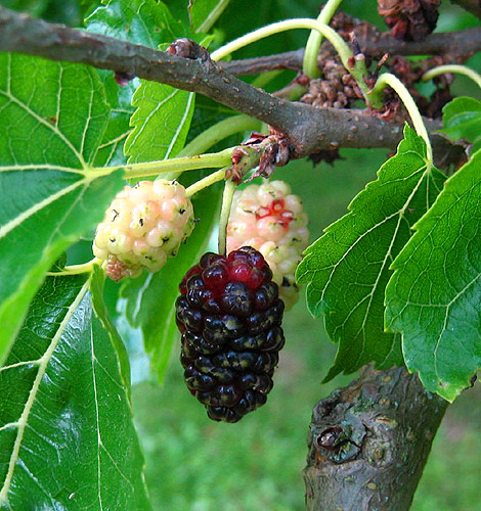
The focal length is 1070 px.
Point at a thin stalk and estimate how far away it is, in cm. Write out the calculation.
Position in the image: (293, 26)
Edge pixels: (213, 52), (364, 64)
Size in pixels = √((364 - 213)² + (64 - 52)²) = 151 px
True size ≈ 2.4 cm
Distance from the camera = focal length × true size / size in pixels = 1070 × 2.4 / 151 = 17.0 cm
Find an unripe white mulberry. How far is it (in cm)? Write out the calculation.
Position in the image: (271, 231)
Edge pixels: (253, 185), (297, 299)
Size in pixels = √((297 - 253)² + (299 - 185)²) = 122 px
True size ≈ 2.0 cm
Distance from the camera = focal length × true size / size in pixels = 1070 × 2.0 / 122 = 17.5 cm
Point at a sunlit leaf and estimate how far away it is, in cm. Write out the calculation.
Position in the image: (159, 122)
Edge pixels: (143, 160), (172, 87)
Size in pixels = √((172 - 143)² + (160 - 87)²) = 79 px
True size ≈ 1.2 cm
Distance from the camera = focal length × true size / size in pixels = 1070 × 1.2 / 79 = 16.3 cm
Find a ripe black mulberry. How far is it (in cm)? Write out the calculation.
Position in the image: (229, 332)
Edge pixels: (229, 420), (233, 250)
Size in pixels = √((233 - 229)² + (420 - 250)²) = 170 px
True size ≈ 2.4 cm
Distance from the camera = focal length × true size / size in pixels = 1070 × 2.4 / 170 = 15.1 cm
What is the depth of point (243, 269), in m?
0.153
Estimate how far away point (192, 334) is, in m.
0.154
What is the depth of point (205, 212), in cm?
19.2
